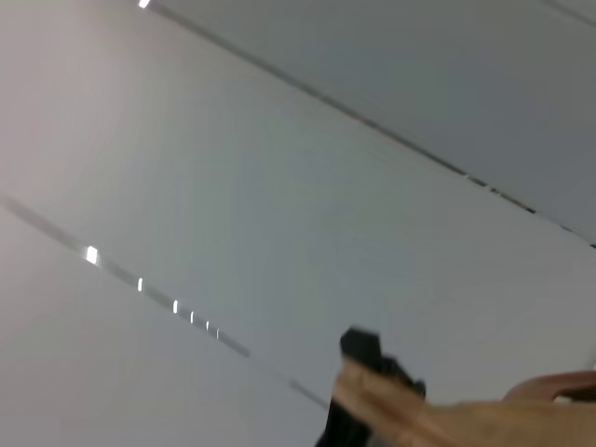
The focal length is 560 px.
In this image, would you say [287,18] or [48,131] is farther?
[48,131]

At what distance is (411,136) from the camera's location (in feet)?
2.691

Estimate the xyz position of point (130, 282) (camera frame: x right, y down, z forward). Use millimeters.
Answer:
(-249, 82, 812)

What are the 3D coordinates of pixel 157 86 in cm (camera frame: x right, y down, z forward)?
(-22.2, -21.1, 86.1)

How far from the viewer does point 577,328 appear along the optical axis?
2.609ft

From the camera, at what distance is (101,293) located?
81.0cm

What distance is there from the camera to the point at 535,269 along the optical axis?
80.9cm

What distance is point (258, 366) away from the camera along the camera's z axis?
0.790m

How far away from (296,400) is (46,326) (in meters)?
0.367

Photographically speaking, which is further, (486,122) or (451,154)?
(451,154)

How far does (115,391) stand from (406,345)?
40.8 cm

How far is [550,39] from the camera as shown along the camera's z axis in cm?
51.4

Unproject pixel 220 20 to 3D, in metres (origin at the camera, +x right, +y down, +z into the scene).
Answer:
(-0.121, -0.295, 0.819)

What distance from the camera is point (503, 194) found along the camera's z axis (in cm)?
82.1

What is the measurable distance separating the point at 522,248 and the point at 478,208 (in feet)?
0.276

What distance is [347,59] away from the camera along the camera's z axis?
73.2cm

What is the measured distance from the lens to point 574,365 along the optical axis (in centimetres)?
78.7

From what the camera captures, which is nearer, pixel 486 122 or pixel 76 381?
pixel 486 122

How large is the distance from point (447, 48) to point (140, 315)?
1.761ft

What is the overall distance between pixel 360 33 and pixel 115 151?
0.407 metres

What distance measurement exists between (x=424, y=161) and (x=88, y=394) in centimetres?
58.1
